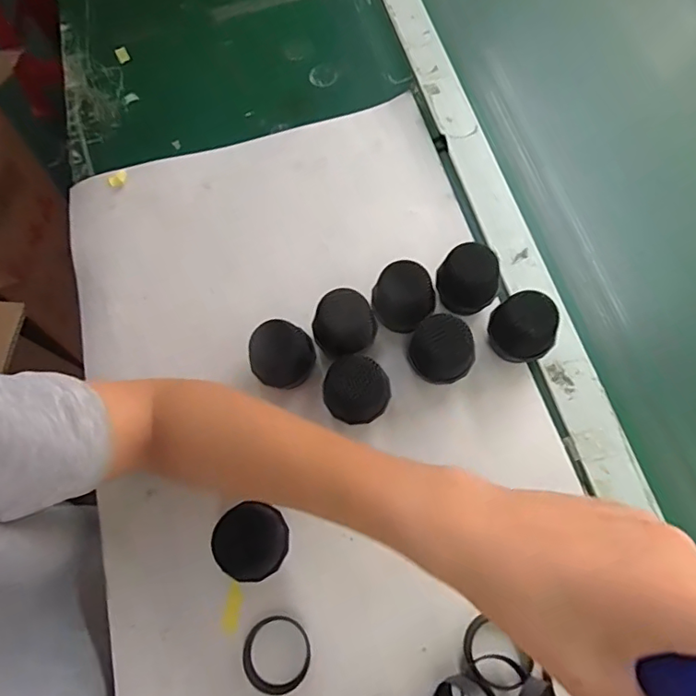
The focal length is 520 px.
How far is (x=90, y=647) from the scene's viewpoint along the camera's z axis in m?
0.392

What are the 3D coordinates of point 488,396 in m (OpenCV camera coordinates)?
(0.107, 0.037, 0.404)

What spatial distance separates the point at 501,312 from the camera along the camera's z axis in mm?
386

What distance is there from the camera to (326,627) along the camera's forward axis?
368 mm

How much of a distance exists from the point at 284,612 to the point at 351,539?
66 mm

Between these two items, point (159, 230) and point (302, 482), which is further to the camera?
point (159, 230)

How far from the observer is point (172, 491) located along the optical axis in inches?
15.83

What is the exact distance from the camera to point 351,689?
35.5 centimetres

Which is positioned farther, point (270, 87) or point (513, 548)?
point (270, 87)

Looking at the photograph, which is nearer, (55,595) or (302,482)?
(302,482)

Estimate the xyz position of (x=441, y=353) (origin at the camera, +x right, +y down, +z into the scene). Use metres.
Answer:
(0.066, 0.003, 0.373)

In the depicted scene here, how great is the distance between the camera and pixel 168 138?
508mm

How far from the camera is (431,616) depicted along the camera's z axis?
363 mm

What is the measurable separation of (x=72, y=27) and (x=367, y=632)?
68.9 centimetres

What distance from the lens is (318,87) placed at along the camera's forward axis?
51.6 centimetres

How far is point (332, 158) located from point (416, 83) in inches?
4.66

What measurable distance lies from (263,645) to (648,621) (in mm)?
256

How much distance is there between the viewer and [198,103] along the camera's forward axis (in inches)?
20.48

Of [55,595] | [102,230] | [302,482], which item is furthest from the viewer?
[102,230]

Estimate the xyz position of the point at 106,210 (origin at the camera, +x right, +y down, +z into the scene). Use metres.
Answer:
(-0.221, -0.126, 0.472)

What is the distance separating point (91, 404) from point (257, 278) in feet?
0.637

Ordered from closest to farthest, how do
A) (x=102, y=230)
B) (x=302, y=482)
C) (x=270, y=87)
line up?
(x=302, y=482), (x=102, y=230), (x=270, y=87)

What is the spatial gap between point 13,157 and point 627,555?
3.376 feet
